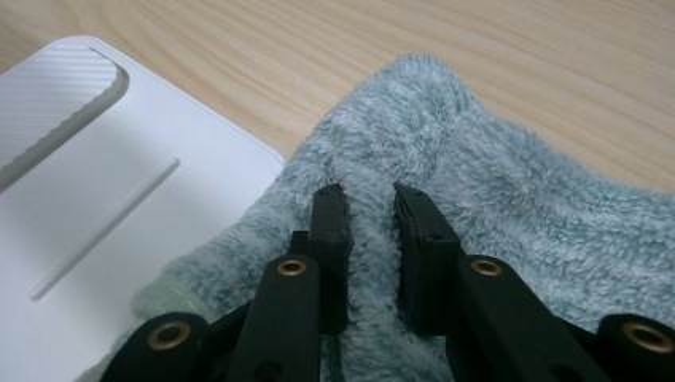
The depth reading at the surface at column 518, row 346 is 49mm.
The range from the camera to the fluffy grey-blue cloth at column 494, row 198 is 102mm.
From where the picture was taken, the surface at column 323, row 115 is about 146mm away.
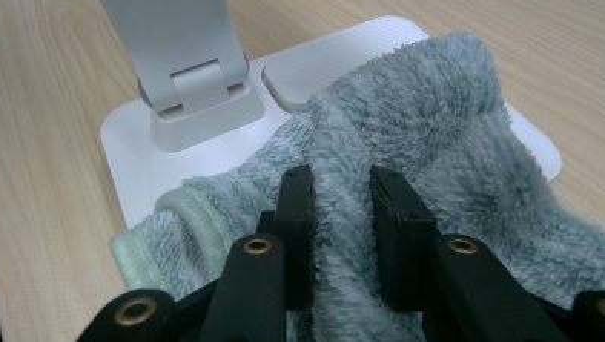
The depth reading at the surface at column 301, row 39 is 212mm.
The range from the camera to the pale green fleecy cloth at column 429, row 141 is 126mm.
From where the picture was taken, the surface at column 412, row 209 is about 76mm away.
